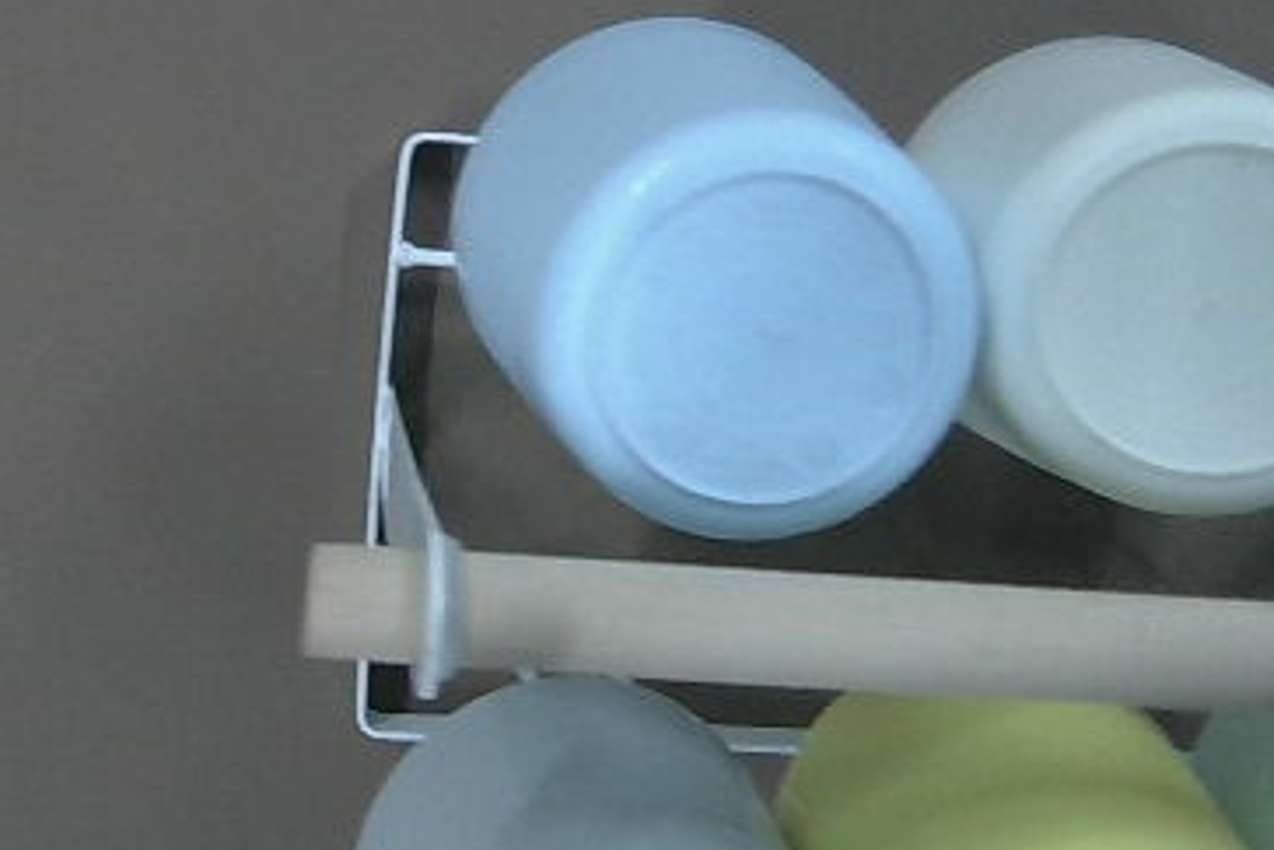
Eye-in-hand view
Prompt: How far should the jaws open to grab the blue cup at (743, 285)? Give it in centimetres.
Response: about 6.5 cm

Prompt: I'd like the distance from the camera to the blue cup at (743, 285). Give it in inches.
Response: about 9.3 in

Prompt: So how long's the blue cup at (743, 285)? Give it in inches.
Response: about 3.6 in

